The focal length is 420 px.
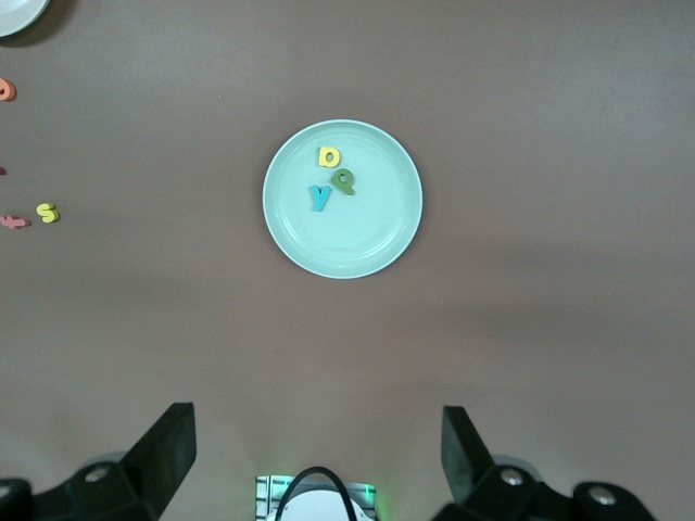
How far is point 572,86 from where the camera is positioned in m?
0.501

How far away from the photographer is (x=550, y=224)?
549 millimetres

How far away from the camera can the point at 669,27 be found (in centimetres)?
48.1

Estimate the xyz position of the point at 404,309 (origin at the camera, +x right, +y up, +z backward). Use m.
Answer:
(0.076, -0.067, -0.590)

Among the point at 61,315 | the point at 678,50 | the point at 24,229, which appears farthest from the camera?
the point at 61,315

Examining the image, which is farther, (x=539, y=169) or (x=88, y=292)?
(x=88, y=292)

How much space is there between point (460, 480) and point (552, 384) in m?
0.574

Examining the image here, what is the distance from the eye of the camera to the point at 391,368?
2.025 feet

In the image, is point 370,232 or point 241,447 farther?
point 241,447

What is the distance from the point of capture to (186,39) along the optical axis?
49.6cm

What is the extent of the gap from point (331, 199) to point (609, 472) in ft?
2.007

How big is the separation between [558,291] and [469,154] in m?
0.228

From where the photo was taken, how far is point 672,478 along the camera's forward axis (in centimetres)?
65.7

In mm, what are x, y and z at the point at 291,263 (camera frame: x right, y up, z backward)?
(-80, -1, -575)

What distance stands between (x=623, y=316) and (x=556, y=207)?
191mm

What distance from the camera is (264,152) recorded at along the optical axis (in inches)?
20.96

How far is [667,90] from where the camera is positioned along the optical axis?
0.499 m
